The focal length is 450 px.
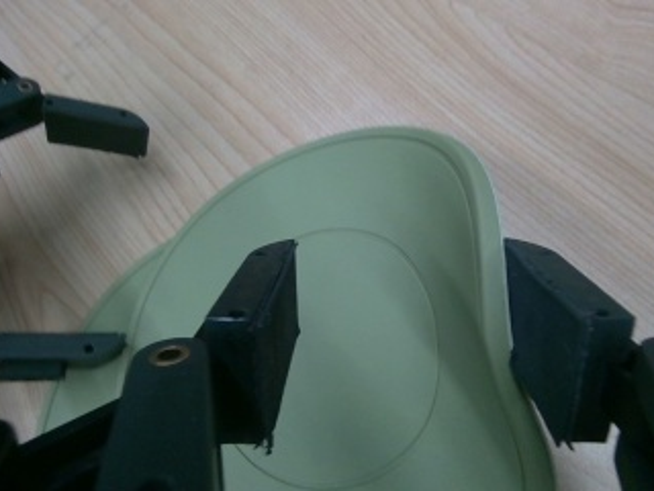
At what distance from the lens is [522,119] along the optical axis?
0.172 meters

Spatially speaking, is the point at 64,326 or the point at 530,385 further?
the point at 64,326

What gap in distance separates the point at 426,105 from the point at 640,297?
0.362 ft

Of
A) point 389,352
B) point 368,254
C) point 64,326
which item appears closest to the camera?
point 389,352

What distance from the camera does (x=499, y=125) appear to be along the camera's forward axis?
174 millimetres

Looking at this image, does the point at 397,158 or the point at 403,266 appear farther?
the point at 397,158

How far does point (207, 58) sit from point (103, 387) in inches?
6.69

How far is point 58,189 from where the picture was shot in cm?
24.2

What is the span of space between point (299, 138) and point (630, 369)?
0.543 ft

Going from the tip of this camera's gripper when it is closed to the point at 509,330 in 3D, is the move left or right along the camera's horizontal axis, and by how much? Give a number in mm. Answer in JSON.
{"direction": "right", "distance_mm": 22}

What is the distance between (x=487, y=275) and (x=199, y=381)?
69 millimetres

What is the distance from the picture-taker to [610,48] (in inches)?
6.71

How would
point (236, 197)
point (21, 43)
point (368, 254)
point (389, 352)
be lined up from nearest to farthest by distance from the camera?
point (389, 352) < point (368, 254) < point (236, 197) < point (21, 43)

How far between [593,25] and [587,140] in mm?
57

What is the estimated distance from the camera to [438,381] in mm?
115

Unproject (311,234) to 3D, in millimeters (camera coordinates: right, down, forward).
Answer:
(-5, -4, 164)

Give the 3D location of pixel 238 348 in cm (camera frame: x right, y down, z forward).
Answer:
(-1.4, 1.6, 7.1)

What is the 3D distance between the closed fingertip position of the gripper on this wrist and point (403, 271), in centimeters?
2.8

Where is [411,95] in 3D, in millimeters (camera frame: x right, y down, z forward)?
(37, -66, 193)

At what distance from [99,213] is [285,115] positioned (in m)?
0.104

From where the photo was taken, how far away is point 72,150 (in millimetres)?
249

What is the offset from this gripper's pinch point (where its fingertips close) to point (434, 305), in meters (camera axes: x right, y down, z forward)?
(0.013, 0.011, 0.014)

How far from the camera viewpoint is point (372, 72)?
204 millimetres

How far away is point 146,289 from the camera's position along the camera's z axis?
180 millimetres

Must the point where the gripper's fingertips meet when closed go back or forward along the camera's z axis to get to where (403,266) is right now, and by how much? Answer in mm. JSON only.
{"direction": "forward", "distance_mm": 27}

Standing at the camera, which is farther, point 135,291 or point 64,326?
point 64,326

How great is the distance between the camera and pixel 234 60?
0.772 feet
